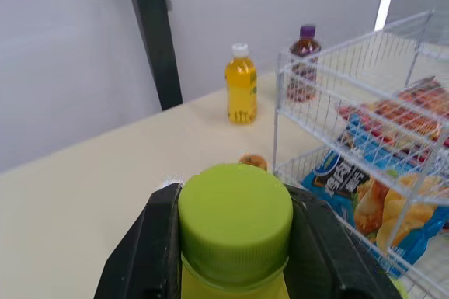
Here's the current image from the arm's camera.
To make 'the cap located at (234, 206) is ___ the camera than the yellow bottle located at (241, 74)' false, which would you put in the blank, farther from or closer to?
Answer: farther from
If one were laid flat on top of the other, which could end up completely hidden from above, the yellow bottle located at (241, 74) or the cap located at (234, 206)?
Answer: the cap
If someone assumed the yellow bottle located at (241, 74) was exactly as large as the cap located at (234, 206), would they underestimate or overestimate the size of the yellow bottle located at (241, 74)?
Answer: underestimate
